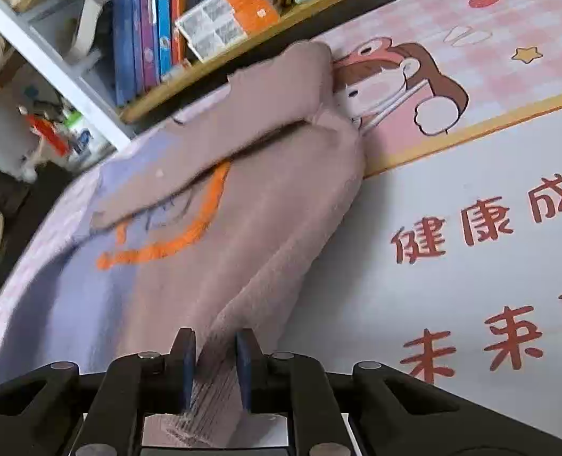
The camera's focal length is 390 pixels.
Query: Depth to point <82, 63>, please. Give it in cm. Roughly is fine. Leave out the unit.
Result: 60
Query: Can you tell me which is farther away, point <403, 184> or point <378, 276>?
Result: point <403, 184>
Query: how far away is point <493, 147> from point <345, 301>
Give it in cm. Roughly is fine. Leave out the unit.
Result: 12
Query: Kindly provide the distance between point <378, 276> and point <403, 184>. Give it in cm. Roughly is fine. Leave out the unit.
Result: 6
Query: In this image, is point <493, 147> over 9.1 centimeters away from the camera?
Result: yes
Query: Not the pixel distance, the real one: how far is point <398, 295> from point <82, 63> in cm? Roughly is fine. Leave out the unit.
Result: 66
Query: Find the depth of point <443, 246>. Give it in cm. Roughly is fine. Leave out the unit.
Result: 18
